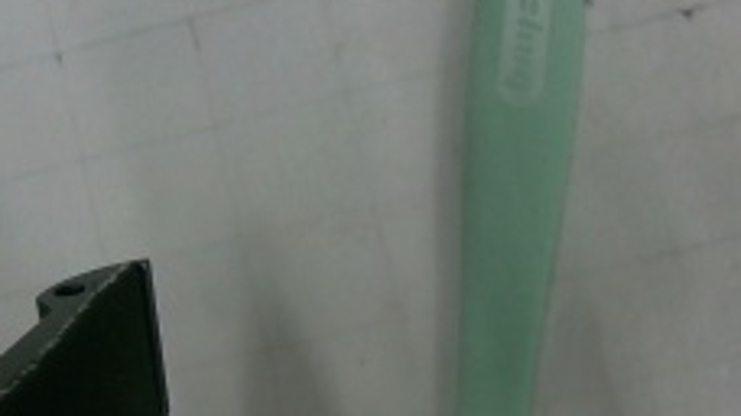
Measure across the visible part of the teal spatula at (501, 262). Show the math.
True size ≈ 1.5 cm
Edges: (463, 259), (551, 266)
Size in the image = sqrt((551 - 463)^2 + (266 - 259)^2) = 88 px
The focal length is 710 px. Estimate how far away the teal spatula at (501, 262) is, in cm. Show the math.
Distance = focal length * true size / size in the image = 710 * 1.5 / 88 = 12.1 cm
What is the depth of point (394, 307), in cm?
12.1
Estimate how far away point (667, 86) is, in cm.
11.9
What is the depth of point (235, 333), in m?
0.122
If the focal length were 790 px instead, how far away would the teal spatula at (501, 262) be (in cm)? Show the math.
Distance = focal length * true size / size in the image = 790 * 1.5 / 88 = 13.5 cm
